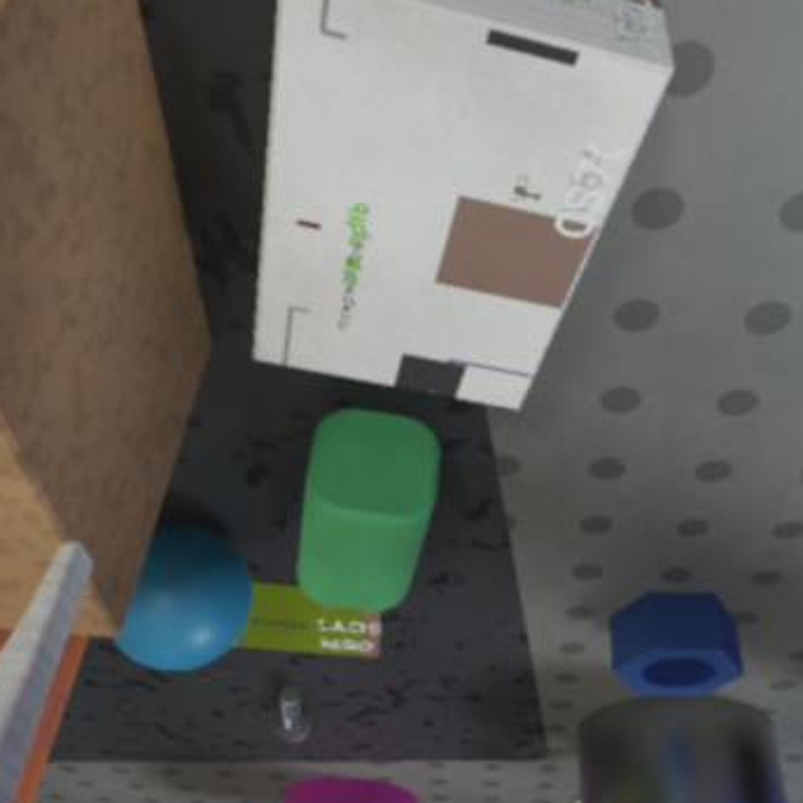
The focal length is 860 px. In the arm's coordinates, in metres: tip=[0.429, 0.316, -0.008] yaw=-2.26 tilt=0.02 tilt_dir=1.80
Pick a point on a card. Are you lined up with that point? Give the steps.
Card: pixel (306, 624)
Where the gripper would land: (487, 276)
Offset right in the image: about -0.063 m
Offset up in the image: about -0.196 m
Image right, in the arm's axes = (cos(yaw), sin(yaw)) = (cos(-2.26), sin(-2.26)) = (-0.636, -0.772)
Image up, in the arm's axes = (-sin(yaw), cos(yaw)) = (0.772, -0.636)
Move = offset right * image right + offset up * image up = -0.063 * (-0.636, -0.772) + (-0.196) * (0.772, -0.636) = (-0.111, 0.173) m
New position = tip + move = (0.429, 0.316) + (-0.111, 0.173) = (0.318, 0.489) m
Length of the move = sqrt((-0.111)^2 + 0.173^2) = 0.206 m
Lined up (within 0.02 m)? 0.206 >= 0.02, so no
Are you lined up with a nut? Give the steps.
Nut: pixel (675, 636)
Where the gripper would land: (487, 276)
Offset right in the image: about 0.065 m
Offset up in the image: about -0.162 m
Image right, in the arm's axes = (cos(yaw), sin(yaw)) = (cos(-2.26), sin(-2.26)) = (-0.636, -0.772)
Image up, in the arm's axes = (-sin(yaw), cos(yaw)) = (0.772, -0.636)
Move = offset right * image right + offset up * image up = 0.065 * (-0.636, -0.772) + (-0.162) * (0.772, -0.636) = (-0.166, 0.053) m
New position = tip + move = (0.429, 0.316) + (-0.166, 0.053) = (0.263, 0.369) m
Length of the move = sqrt((-0.166)^2 + 0.053^2) = 0.174 m
Lined up (within 0.02 m)? 0.174 >= 0.02, so no
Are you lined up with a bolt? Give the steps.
Bolt: pixel (292, 717)
Where the gripper would land: (487, 276)
Offset right in the image: about -0.077 m
Offset up in the image: about -0.263 m
Image right, in the arm's axes = (cos(yaw), sin(yaw)) = (cos(-2.26), sin(-2.26)) = (-0.636, -0.772)
Image up, in the arm's axes = (-sin(yaw), cos(yaw)) = (0.772, -0.636)
Move = offset right * image right + offset up * image up = -0.077 * (-0.636, -0.772) + (-0.263) * (0.772, -0.636) = (-0.154, 0.227) m
New position = tip + move = (0.429, 0.316) + (-0.154, 0.227) = (0.275, 0.543) m
Length of the move = sqrt((-0.154)^2 + 0.227^2) = 0.274 m
Lined up (within 0.02 m)? 0.274 >= 0.02, so no
